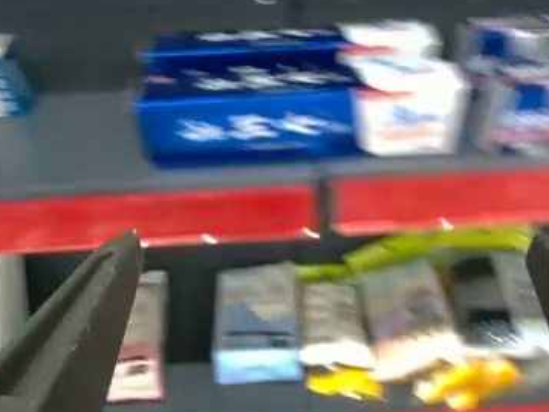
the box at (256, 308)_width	11.6 centimeters.
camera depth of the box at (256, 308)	74.3 centimeters.
